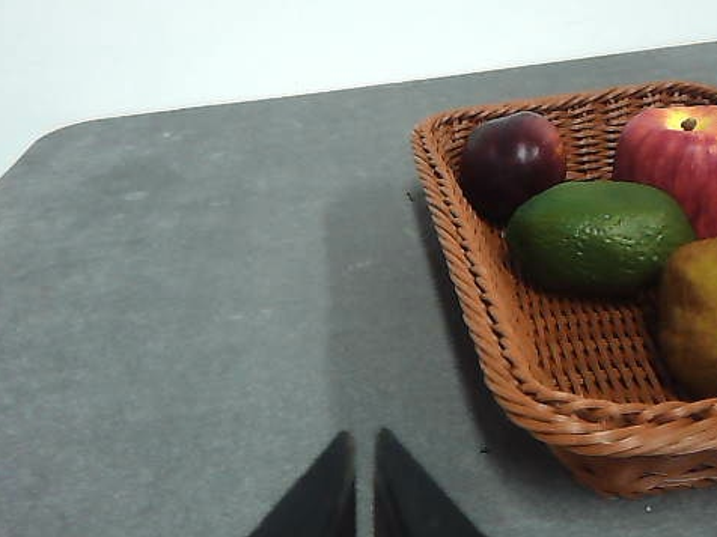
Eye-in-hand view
Input: How far is the dark plum-coloured fruit at (512, 160) from me, looking through this camera?
Output: Approx. 37.8 cm.
Input: Tell me the distance from the camera to the green fruit at (598, 236).
Output: Approx. 30.9 cm.
Input: The red-and-yellow apple at (686, 164) is less than 40 cm from camera, true? (yes/no)
Output: Yes.
Input: Is pixel (65, 42) less than 40 cm from the camera? (yes/no)
Output: No.
Input: For this image, determine the depth of pixel (645, 50).
Output: Approx. 71.0 cm.
Input: Is pixel (240, 441) nearer the camera than pixel (675, 494), or is it the reverse?
Output: Pixel (675, 494).
Input: Which of these is closer to the viewer: pixel (514, 187) or pixel (255, 100)?
Output: Pixel (514, 187).
Input: Please compute the straight-line distance between the green fruit at (598, 236) and the red-and-yellow apple at (686, 164).
Output: Approx. 6.2 cm.
